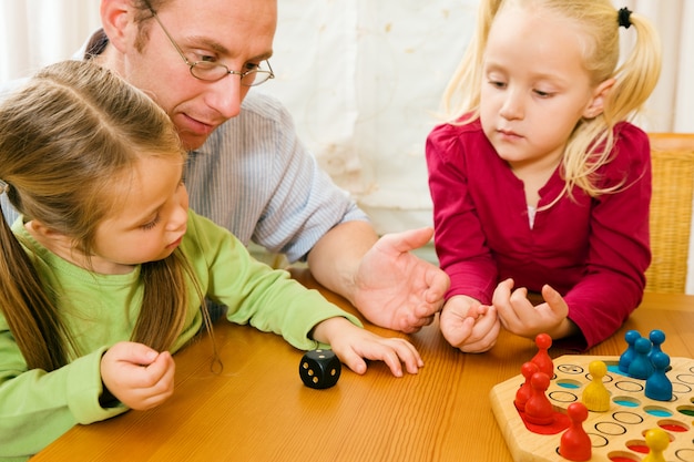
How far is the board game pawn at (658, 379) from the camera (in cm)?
91.6
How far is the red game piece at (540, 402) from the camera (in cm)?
84.8
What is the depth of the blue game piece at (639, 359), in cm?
97.6
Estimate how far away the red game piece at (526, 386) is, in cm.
88.1
